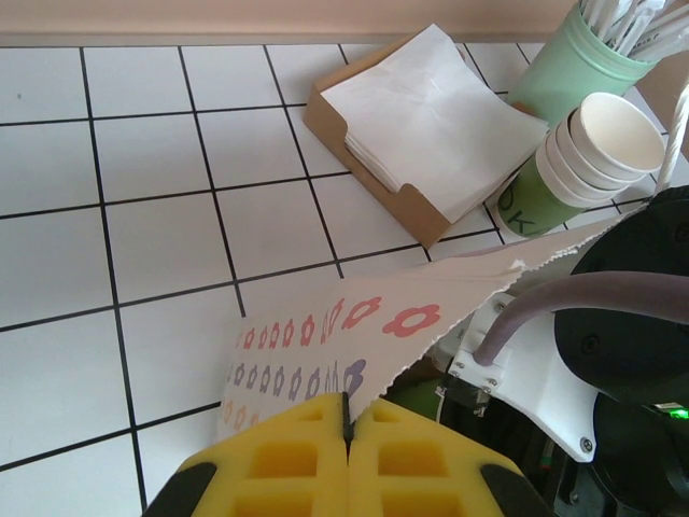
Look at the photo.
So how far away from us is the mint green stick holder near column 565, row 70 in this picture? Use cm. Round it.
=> 46 cm
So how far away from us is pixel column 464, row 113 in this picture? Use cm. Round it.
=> 49 cm
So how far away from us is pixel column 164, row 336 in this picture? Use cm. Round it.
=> 35 cm
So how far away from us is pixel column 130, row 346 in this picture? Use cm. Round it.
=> 34 cm
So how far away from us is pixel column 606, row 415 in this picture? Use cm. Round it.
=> 18 cm
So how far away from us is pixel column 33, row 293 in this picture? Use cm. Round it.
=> 34 cm
